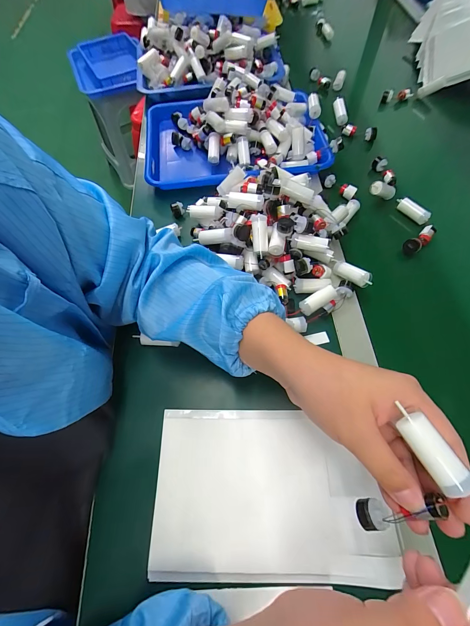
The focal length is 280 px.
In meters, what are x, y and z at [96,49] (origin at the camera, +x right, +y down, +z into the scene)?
(-0.735, -1.398, 1.484)

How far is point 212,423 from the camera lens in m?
0.322

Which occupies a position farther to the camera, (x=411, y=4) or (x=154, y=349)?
(x=411, y=4)

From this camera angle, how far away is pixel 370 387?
0.204 metres

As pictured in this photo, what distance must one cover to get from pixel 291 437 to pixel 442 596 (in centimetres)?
17.1

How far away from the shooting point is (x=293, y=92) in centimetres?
57.9

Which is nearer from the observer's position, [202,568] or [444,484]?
[444,484]

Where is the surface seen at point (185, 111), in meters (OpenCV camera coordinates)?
(-0.102, -0.417, 0.578)

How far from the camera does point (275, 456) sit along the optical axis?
1.006ft

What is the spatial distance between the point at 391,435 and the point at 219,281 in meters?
0.190

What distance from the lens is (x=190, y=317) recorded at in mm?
272

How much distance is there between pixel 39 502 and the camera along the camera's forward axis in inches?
8.64

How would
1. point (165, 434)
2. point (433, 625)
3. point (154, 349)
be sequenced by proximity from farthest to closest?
point (154, 349), point (165, 434), point (433, 625)

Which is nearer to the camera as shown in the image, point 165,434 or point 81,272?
point 81,272

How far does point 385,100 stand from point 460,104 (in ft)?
0.558

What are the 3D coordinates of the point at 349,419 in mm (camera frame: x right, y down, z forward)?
(82, 77, 201)

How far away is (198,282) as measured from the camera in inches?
11.45

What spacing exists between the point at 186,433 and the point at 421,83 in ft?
2.982

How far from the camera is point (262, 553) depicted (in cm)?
26.8

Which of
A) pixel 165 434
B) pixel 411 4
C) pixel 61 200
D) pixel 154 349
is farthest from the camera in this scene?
pixel 411 4

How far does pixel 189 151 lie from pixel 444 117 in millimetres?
611

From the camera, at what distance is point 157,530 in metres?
0.281

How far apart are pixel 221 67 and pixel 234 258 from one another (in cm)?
54.1
